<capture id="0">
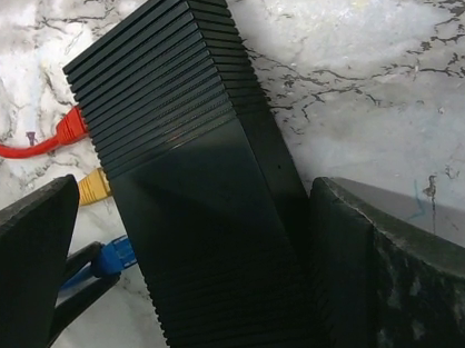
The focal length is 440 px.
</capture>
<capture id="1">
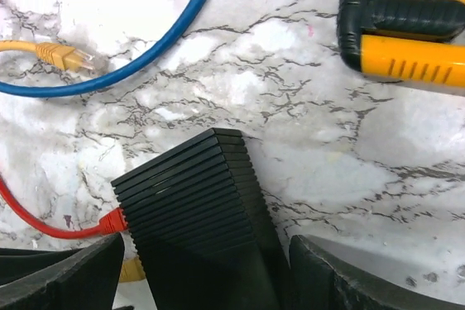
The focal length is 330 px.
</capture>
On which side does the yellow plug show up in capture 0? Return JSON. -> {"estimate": "left"}
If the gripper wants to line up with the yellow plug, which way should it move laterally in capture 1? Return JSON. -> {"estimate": "left"}
